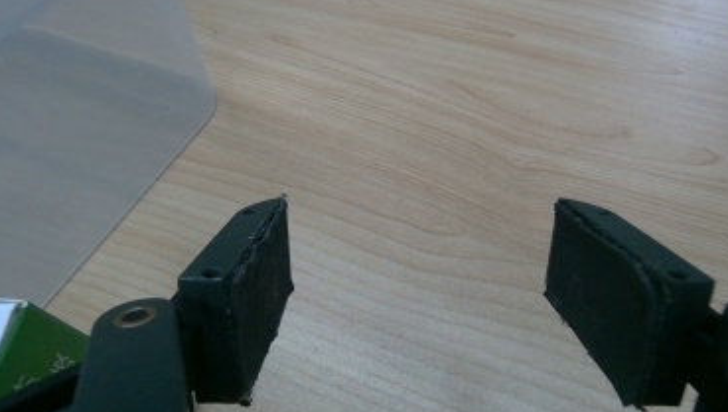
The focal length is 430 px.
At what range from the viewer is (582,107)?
225 millimetres

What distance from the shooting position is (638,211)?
18.7cm

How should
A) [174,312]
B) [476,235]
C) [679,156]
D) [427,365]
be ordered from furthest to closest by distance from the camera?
[679,156], [476,235], [427,365], [174,312]

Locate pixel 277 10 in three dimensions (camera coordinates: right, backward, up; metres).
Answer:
(-0.058, -0.285, 0.130)

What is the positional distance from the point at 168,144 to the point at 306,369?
0.413ft

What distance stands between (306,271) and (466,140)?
103mm

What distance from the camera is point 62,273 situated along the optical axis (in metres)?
0.177

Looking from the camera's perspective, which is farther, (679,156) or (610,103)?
(610,103)

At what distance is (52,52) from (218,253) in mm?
118

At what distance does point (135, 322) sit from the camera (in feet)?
0.218

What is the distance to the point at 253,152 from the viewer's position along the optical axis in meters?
0.215

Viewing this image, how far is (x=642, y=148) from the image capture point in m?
0.208

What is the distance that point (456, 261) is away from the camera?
0.177 metres

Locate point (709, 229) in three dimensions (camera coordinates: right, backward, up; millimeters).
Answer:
(151, -181, -10)

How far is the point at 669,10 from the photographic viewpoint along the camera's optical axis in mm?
274

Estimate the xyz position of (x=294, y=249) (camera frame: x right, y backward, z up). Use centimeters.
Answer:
(-2.9, -18.4, -1.8)

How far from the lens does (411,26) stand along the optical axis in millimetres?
271

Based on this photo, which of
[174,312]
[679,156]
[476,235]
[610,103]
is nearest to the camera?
[174,312]

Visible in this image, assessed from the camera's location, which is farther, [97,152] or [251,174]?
[251,174]

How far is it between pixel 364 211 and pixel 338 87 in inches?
3.35

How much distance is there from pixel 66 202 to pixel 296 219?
3.48 inches

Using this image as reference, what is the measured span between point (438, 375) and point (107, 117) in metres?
0.162

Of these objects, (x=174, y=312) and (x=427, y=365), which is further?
(x=427, y=365)
